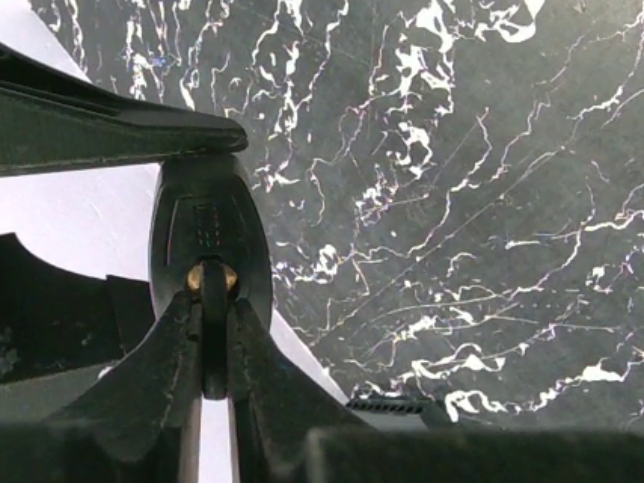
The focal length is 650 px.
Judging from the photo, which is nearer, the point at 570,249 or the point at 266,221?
the point at 570,249

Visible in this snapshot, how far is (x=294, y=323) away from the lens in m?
0.76

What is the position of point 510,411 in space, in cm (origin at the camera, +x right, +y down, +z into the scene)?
(14.5, 13.3, 54.2)

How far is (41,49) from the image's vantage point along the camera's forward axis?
32.35 inches

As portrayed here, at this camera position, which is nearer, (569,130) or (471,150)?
(569,130)

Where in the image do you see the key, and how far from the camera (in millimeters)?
(214, 338), 109 millimeters

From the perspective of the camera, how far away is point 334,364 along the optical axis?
740mm

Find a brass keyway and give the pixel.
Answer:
(192, 283)

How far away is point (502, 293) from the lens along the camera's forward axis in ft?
1.55

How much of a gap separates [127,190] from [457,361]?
0.46 m

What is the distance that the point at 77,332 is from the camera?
7.43 inches

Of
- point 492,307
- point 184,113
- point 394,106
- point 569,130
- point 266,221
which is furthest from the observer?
point 266,221

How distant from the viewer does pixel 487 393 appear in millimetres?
553

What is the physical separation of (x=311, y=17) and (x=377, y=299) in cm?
25.8

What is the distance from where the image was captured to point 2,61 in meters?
0.18

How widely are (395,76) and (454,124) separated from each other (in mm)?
50

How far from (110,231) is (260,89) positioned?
12.54 inches

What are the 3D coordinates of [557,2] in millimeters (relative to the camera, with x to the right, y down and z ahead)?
(111, -114, 327)

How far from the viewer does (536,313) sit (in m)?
0.46
